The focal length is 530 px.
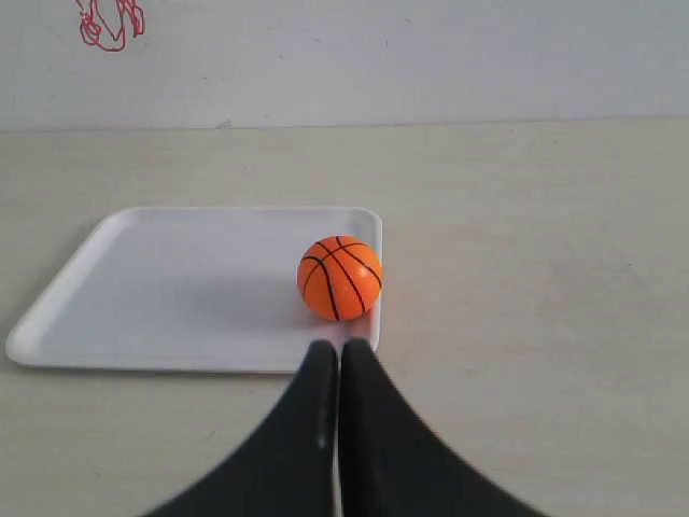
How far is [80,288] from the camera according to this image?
1.442 feet

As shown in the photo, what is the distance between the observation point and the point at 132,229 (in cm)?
50.6

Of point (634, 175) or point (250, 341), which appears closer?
point (250, 341)

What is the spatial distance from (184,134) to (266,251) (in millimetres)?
306

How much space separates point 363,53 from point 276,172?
17.8 cm

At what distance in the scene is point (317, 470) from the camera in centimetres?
6.9

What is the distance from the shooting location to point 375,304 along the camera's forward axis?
0.385 meters

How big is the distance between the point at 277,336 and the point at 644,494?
9.13 inches

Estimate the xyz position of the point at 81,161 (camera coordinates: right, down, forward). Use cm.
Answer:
(-31.6, -9.1, 64.7)

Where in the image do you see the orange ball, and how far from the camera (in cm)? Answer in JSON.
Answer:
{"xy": [339, 278], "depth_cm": 34.9}

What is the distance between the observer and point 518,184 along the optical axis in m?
0.514

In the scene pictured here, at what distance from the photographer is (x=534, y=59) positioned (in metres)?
0.607

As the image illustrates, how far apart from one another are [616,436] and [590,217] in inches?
8.61

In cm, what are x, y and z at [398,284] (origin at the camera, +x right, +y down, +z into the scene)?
(4.3, 3.7, 40.9)

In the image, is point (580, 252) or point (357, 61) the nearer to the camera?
point (580, 252)

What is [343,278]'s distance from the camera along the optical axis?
34.8 cm

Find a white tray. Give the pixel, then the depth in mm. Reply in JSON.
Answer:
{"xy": [172, 291], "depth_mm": 426}

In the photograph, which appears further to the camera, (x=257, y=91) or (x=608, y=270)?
(x=257, y=91)

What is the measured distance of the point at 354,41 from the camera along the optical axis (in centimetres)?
61.2
